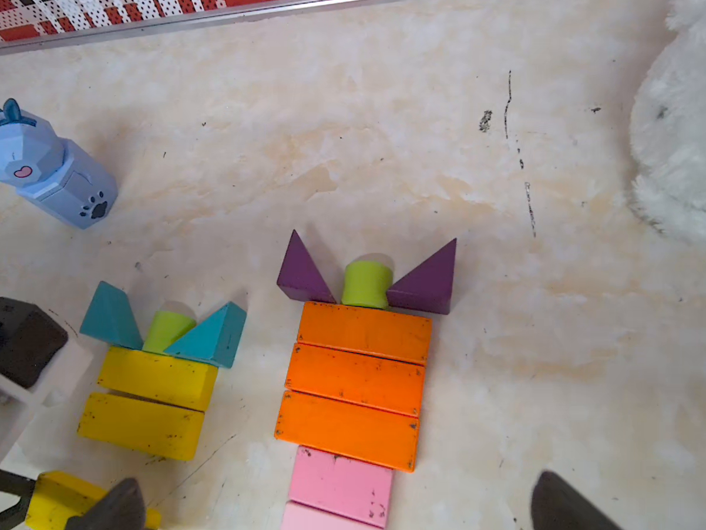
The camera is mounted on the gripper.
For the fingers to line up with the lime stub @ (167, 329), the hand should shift one hundred twenty-five millimetres to the left.
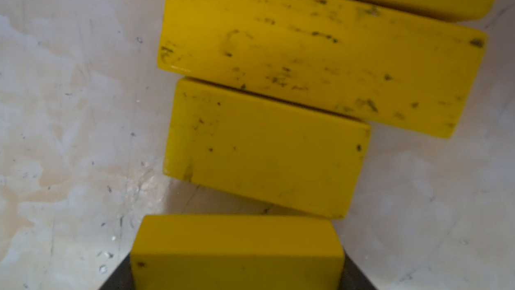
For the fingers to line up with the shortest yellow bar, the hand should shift ten millimetres to the right.
